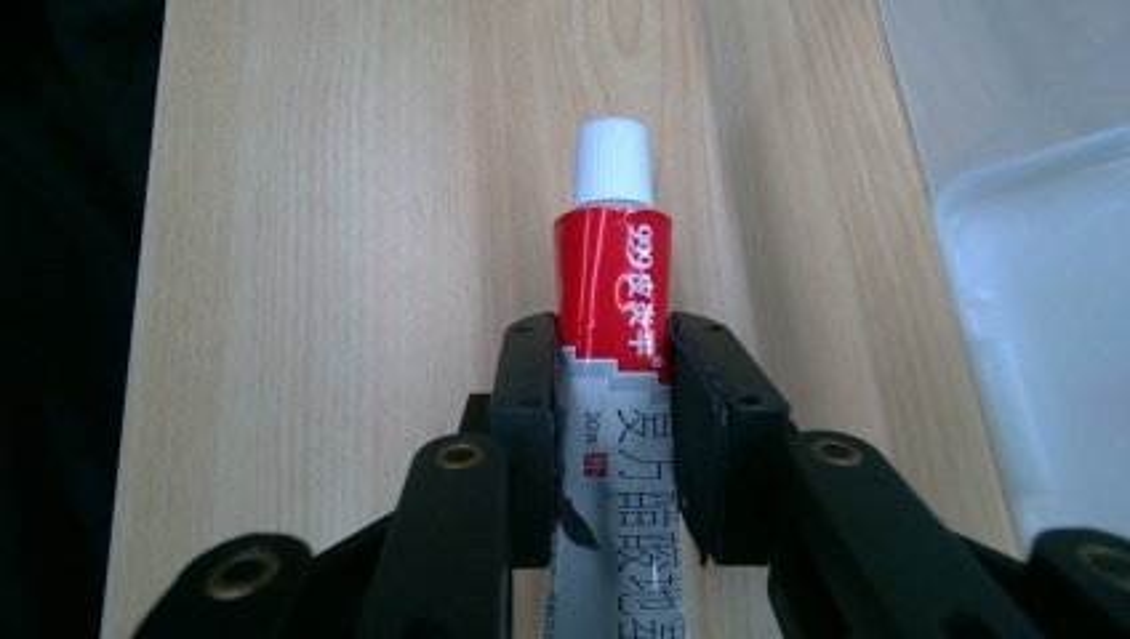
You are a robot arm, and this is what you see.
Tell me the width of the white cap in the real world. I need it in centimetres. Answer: Close to 1.3 cm.
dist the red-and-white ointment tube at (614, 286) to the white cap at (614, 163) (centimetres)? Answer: approx 2.4 cm
